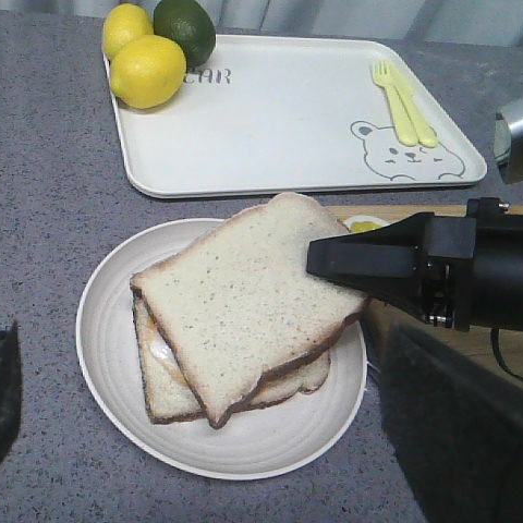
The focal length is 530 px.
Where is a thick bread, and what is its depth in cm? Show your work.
Position in the image: (240, 313)
Opposite edges: (219, 227), (300, 364)
Apparent size = √((300 - 219)² + (364 - 227)²) = 159 px
True size ≈ 10.8 cm
Depth = focal length × true size / apparent size = 530 × 10.8 / 159 = 36.0 cm
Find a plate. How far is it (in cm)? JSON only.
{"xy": [269, 441], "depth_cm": 33.7}
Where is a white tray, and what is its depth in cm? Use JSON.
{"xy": [277, 114], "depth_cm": 57.9}
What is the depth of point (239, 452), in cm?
33.0
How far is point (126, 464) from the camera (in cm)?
32.0
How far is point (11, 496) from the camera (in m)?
0.299
